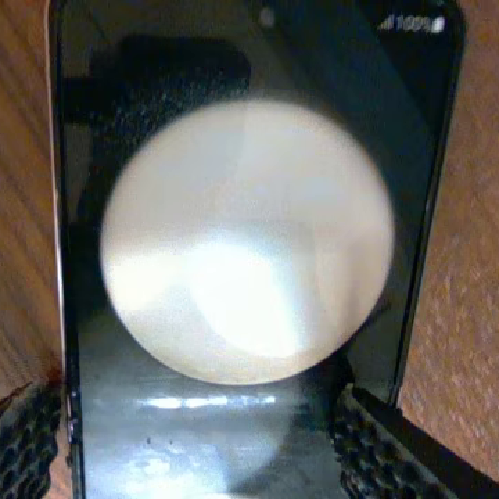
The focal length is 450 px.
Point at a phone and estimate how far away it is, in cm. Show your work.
Position in the image: (178, 435)
Edges: (57, 249), (424, 249)
Apparent size = 424 − 57 = 367 px
Real size ≈ 7.5 cm
Depth = focal length × real size ÷ apparent size = 450 × 7.5 ÷ 367 = 9.2 cm
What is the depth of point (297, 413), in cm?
10.0
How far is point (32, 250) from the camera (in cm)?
9.0
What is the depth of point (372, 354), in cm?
9.9
